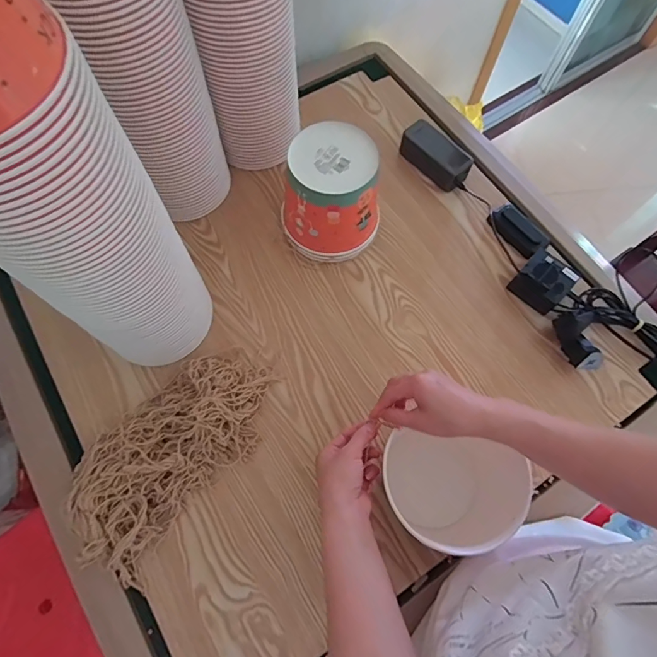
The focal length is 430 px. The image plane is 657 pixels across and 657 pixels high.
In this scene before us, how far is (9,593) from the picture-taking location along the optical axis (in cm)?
70.9

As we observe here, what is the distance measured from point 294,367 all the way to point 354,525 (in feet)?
0.914

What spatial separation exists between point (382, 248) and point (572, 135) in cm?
173.4

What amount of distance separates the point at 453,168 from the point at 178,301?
51.3 centimetres

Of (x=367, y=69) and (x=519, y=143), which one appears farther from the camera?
(x=519, y=143)

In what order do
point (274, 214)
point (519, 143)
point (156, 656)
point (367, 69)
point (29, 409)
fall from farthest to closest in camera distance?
point (519, 143), point (367, 69), point (274, 214), point (29, 409), point (156, 656)

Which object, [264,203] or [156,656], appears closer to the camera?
[156,656]

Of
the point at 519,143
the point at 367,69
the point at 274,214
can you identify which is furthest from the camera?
the point at 519,143

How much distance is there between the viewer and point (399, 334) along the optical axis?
2.227 ft

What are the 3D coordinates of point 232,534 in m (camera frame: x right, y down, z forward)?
(-0.128, 0.273, 0.571)

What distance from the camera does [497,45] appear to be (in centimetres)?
146.9

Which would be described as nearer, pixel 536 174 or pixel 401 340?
pixel 401 340

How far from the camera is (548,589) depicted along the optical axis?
31.9 cm

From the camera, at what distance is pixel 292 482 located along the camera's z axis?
1.943 feet

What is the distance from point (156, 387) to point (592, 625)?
57.0cm

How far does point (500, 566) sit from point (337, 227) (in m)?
0.466

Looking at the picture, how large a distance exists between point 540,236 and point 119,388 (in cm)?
71.1

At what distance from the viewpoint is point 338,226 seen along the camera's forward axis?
2.097 feet

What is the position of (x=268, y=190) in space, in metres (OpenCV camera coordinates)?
(-0.108, -0.248, 0.773)

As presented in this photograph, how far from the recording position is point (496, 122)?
6.640ft

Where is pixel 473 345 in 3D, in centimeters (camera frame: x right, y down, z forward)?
(22.7, 2.6, 67.4)

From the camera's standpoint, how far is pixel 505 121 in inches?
79.64

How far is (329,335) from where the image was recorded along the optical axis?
671 mm
